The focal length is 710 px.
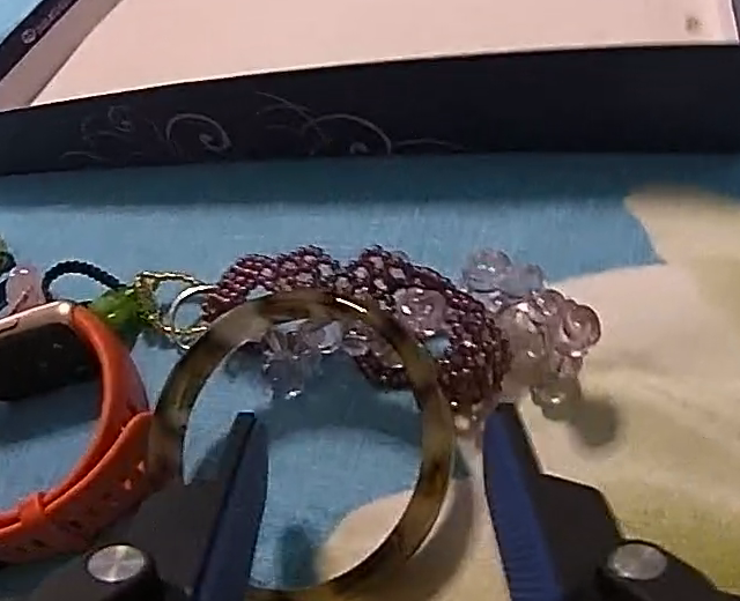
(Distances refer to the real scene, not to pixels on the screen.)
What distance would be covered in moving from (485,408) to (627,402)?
0.03 meters

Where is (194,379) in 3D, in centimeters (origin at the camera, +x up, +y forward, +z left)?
(-1.7, 14.4, 3.6)

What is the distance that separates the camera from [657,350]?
0.13 meters

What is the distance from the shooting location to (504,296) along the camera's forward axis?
0.14 m

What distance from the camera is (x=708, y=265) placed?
141 millimetres

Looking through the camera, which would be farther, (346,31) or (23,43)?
(23,43)

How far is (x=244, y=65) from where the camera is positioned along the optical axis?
0.25 meters

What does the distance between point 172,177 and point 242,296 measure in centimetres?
8.5

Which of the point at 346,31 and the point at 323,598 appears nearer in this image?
the point at 323,598

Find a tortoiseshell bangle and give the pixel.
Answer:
(320, 475)

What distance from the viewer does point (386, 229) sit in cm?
17.7

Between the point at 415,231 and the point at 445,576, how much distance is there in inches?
3.35

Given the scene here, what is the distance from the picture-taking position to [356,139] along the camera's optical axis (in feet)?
0.63

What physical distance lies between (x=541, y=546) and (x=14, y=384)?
14.6 centimetres

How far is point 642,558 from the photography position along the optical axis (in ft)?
0.26

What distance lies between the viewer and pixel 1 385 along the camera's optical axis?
174mm

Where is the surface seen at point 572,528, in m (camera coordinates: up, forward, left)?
(-0.031, 0.090, -0.027)

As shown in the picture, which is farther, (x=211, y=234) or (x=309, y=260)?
(x=211, y=234)

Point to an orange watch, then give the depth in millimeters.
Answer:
[54, 429], 170 millimeters
